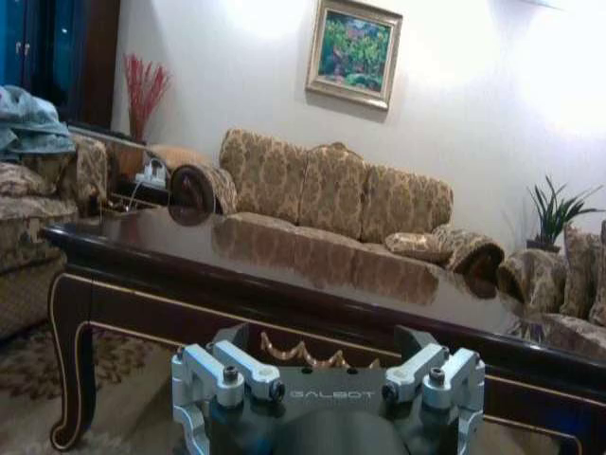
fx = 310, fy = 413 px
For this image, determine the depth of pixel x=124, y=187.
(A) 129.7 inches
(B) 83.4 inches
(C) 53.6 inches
(B) 83.4 inches
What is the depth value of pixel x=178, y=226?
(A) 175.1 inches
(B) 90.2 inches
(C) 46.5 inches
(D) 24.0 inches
(C) 46.5 inches
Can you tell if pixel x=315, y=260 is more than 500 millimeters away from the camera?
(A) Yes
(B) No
(A) Yes
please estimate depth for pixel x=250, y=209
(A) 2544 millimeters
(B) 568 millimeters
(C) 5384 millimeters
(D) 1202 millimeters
(A) 2544 millimeters
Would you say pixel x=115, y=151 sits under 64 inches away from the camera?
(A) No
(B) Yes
(A) No
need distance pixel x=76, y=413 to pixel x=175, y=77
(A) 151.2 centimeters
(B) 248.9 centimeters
(B) 248.9 centimeters
